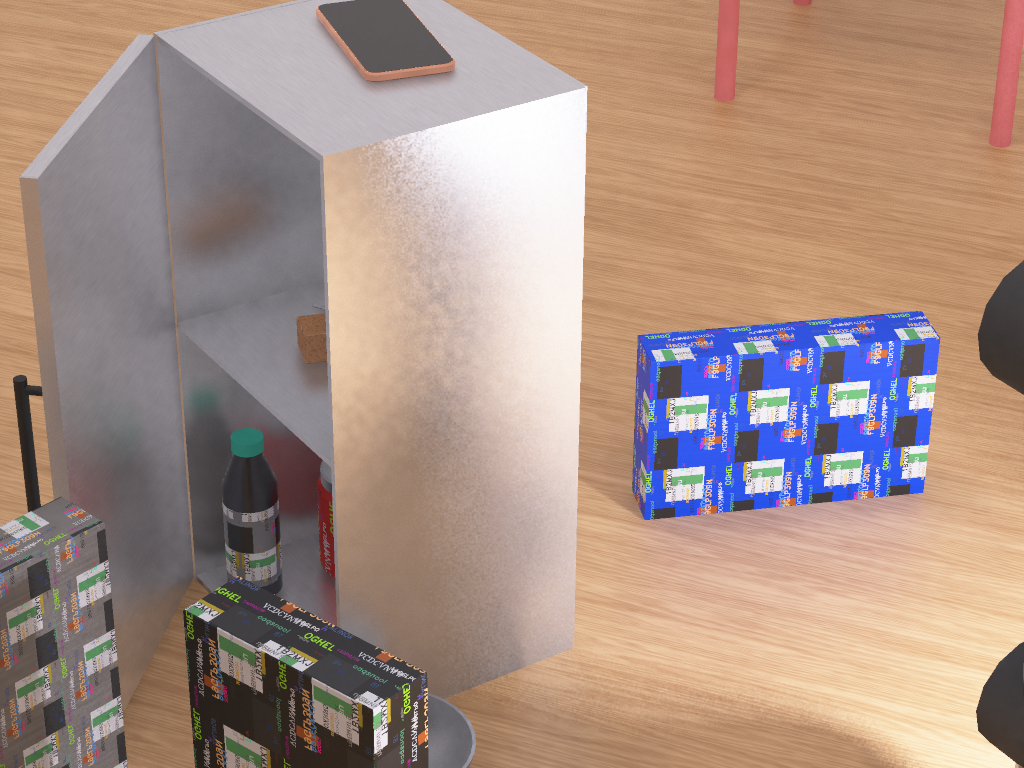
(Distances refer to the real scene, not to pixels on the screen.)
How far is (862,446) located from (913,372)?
93mm

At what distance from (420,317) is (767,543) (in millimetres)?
575

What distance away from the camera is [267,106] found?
191.1 centimetres

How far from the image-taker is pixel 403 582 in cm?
207.2

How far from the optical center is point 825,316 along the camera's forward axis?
277.8cm

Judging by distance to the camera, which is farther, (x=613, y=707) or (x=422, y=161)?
(x=613, y=707)

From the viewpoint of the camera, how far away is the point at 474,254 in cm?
195.7

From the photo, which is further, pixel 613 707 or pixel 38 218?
pixel 613 707

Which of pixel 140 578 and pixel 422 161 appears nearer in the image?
pixel 422 161

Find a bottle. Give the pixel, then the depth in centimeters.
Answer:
(251,514), 223.1 centimeters

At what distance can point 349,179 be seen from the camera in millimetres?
1854

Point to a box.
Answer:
(783, 414)

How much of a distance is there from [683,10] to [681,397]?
4.477 feet

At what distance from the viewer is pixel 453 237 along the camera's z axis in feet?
6.355

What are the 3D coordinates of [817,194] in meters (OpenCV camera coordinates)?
(0.385, -0.239, 3.053)

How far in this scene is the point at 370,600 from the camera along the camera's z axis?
2.060 m

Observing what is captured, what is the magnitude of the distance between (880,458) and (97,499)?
0.827m

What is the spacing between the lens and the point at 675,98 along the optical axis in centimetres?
330.8

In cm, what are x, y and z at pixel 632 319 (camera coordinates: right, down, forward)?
(13.8, -7.4, 276.9)
